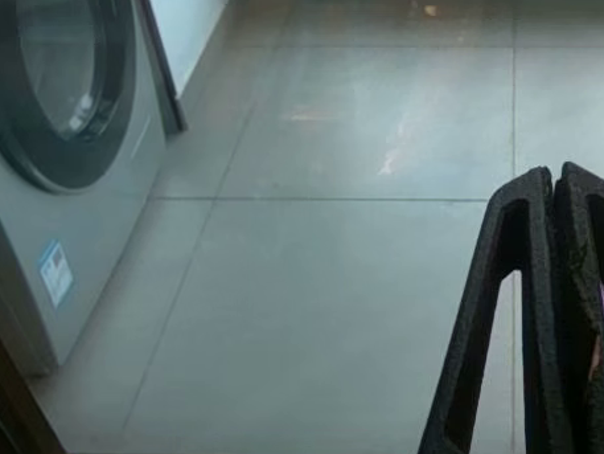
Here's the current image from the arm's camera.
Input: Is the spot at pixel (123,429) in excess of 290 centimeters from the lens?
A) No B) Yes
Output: A
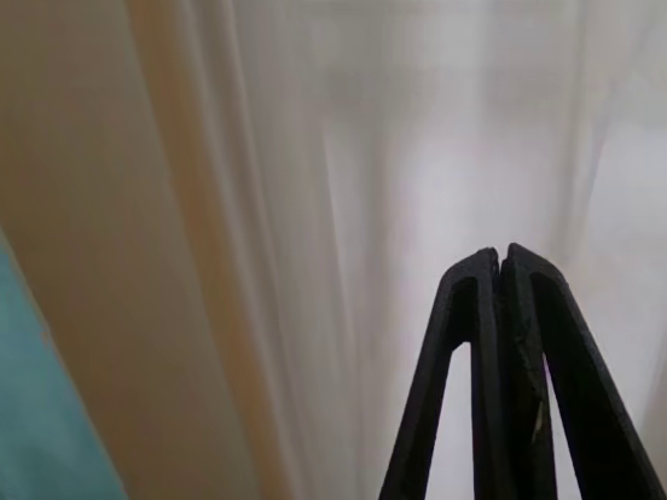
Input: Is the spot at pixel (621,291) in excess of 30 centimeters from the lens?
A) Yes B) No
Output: A
